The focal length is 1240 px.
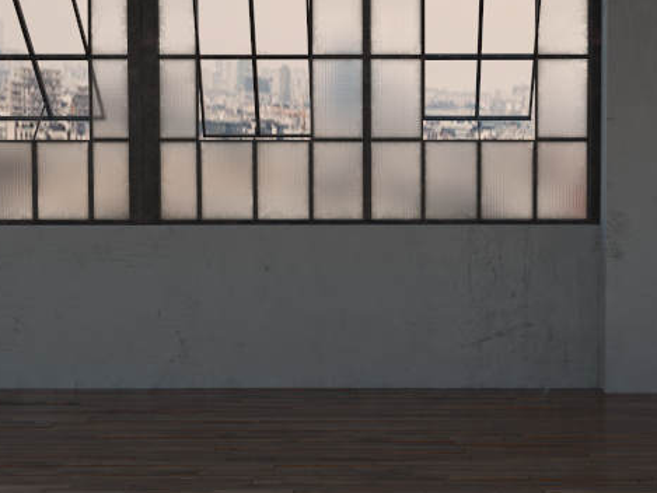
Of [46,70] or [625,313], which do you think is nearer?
[625,313]

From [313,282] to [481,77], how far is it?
1.46m

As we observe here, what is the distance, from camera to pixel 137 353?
6.86 meters

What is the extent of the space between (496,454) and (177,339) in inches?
92.6

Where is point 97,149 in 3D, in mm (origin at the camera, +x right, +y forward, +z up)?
(-1254, 6898, 532)

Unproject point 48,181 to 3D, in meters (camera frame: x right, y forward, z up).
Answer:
(-1.52, 6.93, 0.36)

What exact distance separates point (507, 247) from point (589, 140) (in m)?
0.73

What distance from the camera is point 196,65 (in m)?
6.82

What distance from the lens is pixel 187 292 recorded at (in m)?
6.82

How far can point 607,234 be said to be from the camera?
6.45 meters

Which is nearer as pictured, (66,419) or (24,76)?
(66,419)

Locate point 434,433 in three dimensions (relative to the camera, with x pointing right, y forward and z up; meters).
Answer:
(0.47, 5.51, -0.83)

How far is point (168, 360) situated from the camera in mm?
6848

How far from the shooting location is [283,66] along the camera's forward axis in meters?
6.82

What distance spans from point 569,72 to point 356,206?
4.50 feet

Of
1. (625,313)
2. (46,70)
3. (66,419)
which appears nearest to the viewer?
(66,419)

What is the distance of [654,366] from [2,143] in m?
3.73

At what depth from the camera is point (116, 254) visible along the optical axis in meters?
6.84

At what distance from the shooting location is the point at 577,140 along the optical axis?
6.68 meters

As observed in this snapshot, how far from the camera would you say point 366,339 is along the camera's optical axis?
6759mm

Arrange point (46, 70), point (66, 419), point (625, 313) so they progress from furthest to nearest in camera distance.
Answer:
point (46, 70), point (625, 313), point (66, 419)

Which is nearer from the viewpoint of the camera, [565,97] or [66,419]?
[66,419]

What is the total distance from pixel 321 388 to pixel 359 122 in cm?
146
